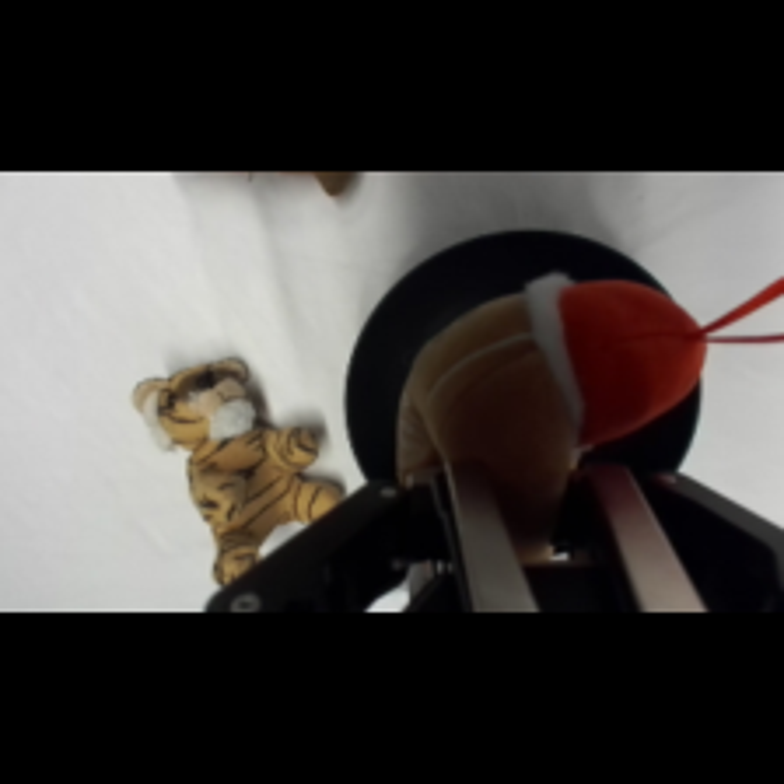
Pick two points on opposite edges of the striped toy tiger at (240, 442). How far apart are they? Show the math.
True size ~ 11.5 cm
Edge pixels: (206, 366), (279, 525)
Size in the image = sqrt((279 - 206)**2 + (525 - 366)**2) = 175 px
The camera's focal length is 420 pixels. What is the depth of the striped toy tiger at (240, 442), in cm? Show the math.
Depth = focal length * true size / size in the image = 420 * 11.5 / 175 = 27.6 cm
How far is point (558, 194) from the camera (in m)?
0.234
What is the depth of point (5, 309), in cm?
29.9
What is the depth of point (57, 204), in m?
0.273
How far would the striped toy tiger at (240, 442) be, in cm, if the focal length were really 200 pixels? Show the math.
Depth = focal length * true size / size in the image = 200 * 11.5 / 175 = 13.1 cm
